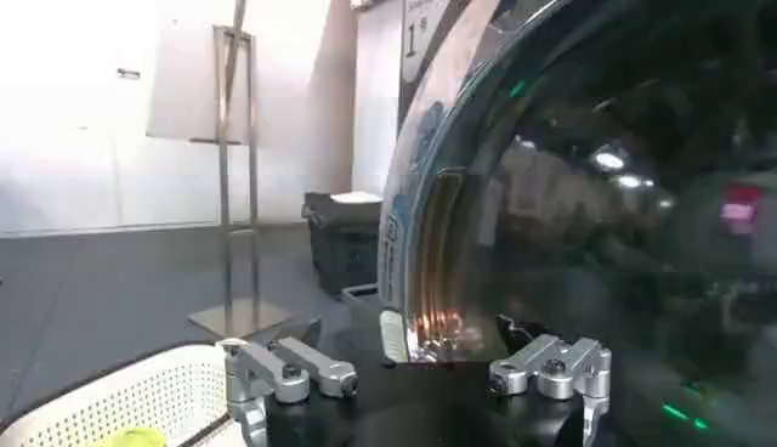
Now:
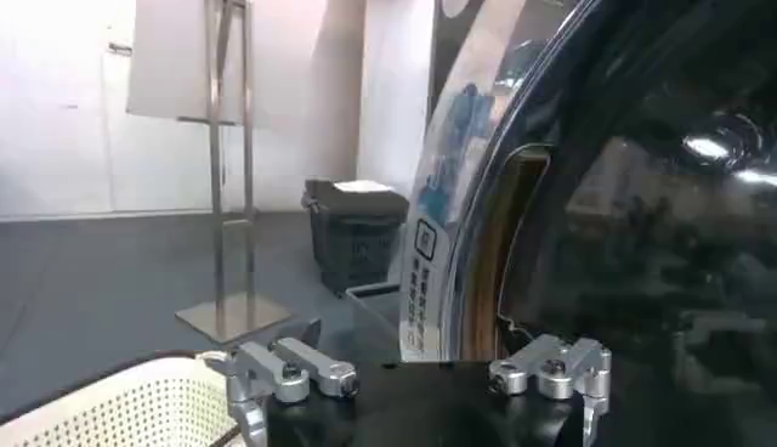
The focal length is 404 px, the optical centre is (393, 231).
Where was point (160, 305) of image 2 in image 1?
[173, 309]
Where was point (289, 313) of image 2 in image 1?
[291, 315]
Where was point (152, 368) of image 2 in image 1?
[174, 355]
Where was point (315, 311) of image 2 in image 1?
[315, 312]
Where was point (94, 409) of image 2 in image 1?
[132, 387]
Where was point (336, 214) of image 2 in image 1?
[333, 223]
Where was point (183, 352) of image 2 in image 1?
[203, 341]
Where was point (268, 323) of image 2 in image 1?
[272, 324]
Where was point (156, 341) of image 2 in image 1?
[171, 340]
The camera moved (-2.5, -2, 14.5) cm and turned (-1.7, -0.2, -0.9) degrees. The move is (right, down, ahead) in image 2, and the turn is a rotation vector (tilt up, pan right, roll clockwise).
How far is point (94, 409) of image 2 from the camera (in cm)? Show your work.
In image 1: (132, 387)
Lens distortion: small
Corrected for the turn = (132, 387) rotated by (1.7, 0.2, 0.9) degrees = (134, 369)
Shift in x = 134 − 94 = 40 px
Pixels from centre = 134 − 393 = -259 px
Depth = (focal length × move right − pixels from centre × move ahead) / shift = (404 × (-2.5) − (-259) × 14.5) / 40 = (-1010 − (-3755.5)) / 40 = 2745.5 / 40 = 68.6 cm
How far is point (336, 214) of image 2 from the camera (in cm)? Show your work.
In image 1: (333, 223)
Lens distortion: small
Corrected for the turn = (333, 223) rotated by (1.7, 0.2, 0.9) degrees = (335, 210)
Shift in y = 210 − 214 = -4 px, too small to triangulate
Estimated depth ≈ 155.7 cm
